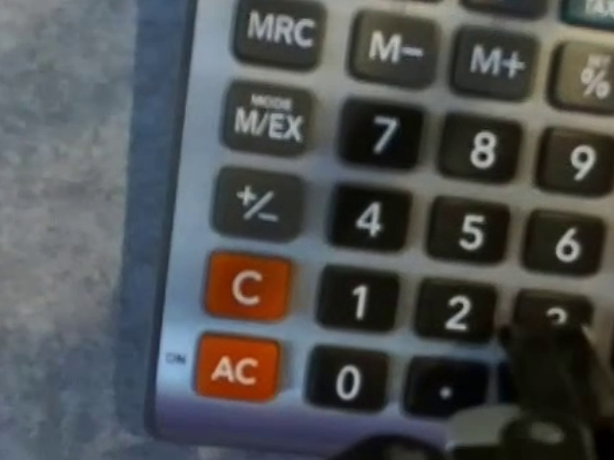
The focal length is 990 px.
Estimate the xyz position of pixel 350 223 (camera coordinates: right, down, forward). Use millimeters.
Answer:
(8, -1, 168)

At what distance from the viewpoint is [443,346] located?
0.563 ft

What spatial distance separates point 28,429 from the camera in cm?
18.0

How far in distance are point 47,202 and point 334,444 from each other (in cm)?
6.7

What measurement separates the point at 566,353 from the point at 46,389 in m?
0.092

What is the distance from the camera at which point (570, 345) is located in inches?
6.04

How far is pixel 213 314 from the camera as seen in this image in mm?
169

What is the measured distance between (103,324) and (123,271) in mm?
10

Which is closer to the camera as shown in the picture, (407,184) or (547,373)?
(547,373)

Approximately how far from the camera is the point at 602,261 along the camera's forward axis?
0.171 meters

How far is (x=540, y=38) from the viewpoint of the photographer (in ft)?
0.550

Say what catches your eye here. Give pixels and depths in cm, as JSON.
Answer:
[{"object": "grey calculator", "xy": [446, 197], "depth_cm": 16.9}]

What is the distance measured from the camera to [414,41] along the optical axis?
0.543 ft

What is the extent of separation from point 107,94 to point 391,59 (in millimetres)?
51

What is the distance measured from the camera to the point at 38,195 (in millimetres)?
179

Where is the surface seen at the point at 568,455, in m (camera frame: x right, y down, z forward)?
(0.032, 0.028, 0.119)

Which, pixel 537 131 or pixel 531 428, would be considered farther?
pixel 537 131
